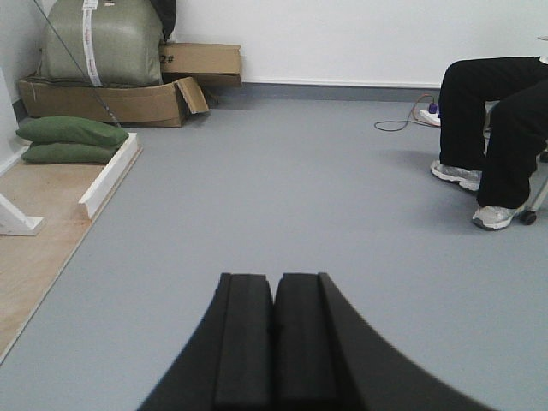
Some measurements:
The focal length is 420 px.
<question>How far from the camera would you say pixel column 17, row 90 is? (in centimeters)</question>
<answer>247.7 cm</answer>
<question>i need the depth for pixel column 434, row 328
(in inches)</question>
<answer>50.2 in</answer>
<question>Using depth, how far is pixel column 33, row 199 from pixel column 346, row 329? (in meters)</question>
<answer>1.965 m</answer>
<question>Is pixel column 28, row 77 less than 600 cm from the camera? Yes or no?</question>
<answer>yes</answer>
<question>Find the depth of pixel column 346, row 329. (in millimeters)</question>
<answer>107 mm</answer>
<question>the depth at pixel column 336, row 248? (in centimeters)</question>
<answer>158.5 cm</answer>
